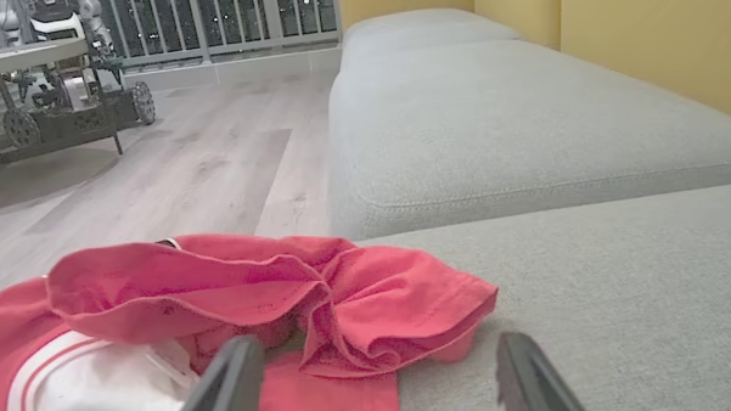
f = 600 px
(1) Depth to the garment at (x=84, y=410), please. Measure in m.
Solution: roughly 0.233 m
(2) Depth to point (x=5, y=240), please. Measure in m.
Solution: roughly 1.754 m
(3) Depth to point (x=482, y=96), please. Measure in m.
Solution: roughly 0.953 m
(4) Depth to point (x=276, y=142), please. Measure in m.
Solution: roughly 2.374 m
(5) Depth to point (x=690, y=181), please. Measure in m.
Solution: roughly 0.690 m
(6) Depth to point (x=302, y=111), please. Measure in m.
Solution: roughly 2.856 m
